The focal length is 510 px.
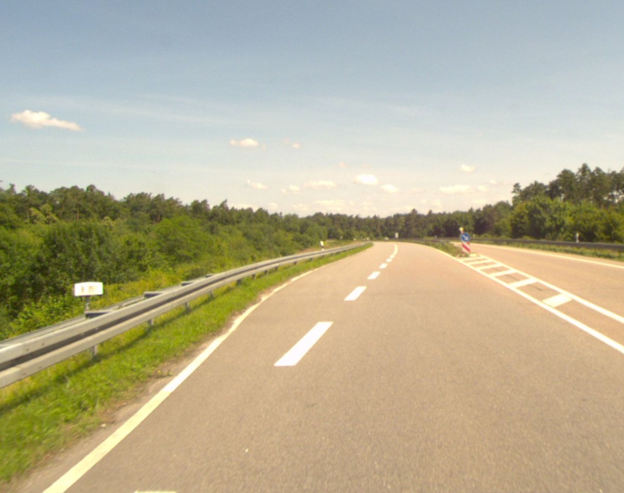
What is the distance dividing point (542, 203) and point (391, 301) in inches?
1804

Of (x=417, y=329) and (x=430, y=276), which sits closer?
(x=417, y=329)

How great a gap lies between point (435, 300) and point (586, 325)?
4.44 m

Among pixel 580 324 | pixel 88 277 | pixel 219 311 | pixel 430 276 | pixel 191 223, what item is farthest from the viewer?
pixel 191 223

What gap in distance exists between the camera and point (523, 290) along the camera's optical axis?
44.5 feet

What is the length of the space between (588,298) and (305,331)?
6.78 m

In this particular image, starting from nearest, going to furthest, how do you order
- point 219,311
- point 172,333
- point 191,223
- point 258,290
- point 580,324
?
point 580,324 → point 172,333 → point 219,311 → point 258,290 → point 191,223

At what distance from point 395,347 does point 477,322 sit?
7.66 ft

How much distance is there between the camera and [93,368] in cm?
677

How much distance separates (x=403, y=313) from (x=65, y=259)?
35198mm

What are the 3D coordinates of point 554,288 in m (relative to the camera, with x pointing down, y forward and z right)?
(1.20, 13.44, 6.86)

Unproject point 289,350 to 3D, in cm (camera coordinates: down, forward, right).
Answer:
(155, 790, -24)

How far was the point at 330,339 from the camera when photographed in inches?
334

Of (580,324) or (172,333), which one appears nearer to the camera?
(580,324)

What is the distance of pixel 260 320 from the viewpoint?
10.8 m

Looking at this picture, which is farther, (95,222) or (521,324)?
(95,222)

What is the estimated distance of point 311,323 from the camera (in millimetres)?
10072

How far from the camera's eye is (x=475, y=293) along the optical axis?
44.1ft

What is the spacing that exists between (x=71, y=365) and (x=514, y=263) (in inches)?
905

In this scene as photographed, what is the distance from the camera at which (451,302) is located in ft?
39.3

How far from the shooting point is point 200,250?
8123 centimetres

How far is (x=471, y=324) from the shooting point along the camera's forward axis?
9029mm

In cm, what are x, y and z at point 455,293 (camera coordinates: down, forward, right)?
(129, 1355, 398)
